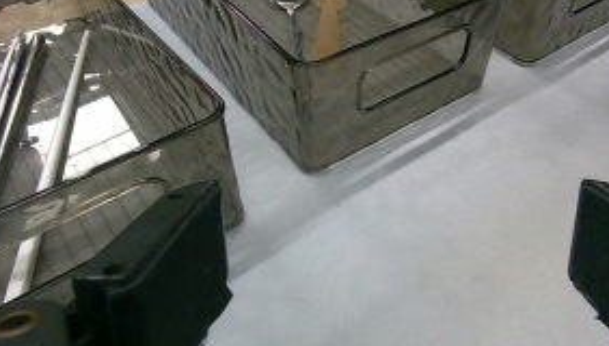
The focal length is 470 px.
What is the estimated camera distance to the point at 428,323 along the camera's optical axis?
0.21 metres

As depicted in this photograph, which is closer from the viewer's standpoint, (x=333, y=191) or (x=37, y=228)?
(x=37, y=228)

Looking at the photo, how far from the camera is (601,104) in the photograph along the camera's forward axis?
30.0 cm

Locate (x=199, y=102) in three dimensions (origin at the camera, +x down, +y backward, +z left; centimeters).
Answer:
(-3.2, -22.3, 4.7)

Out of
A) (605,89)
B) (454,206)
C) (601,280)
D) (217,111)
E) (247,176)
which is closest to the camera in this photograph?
(601,280)

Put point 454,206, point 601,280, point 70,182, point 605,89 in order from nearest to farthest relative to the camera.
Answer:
point 601,280, point 70,182, point 454,206, point 605,89

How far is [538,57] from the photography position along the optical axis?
1.087 ft

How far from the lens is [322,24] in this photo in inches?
13.73

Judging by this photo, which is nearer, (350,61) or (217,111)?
(217,111)

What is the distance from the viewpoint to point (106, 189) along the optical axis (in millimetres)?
185

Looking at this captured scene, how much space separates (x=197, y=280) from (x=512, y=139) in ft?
0.83

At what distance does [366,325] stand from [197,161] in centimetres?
10.3

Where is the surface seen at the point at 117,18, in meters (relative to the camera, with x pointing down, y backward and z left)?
(-0.089, -0.286, 0.107)

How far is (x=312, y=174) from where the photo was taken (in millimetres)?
273

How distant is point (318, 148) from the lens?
0.26m

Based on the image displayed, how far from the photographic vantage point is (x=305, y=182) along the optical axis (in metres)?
0.27

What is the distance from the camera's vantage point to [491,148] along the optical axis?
0.28m

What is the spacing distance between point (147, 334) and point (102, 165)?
125 millimetres

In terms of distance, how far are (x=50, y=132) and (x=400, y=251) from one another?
22.4 centimetres

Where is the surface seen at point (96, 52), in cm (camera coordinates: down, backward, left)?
(-8.8, -36.2, 15.0)

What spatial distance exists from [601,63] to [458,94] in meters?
0.13

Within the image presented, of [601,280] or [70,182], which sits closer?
[601,280]

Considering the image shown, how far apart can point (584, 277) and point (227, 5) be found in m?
0.23
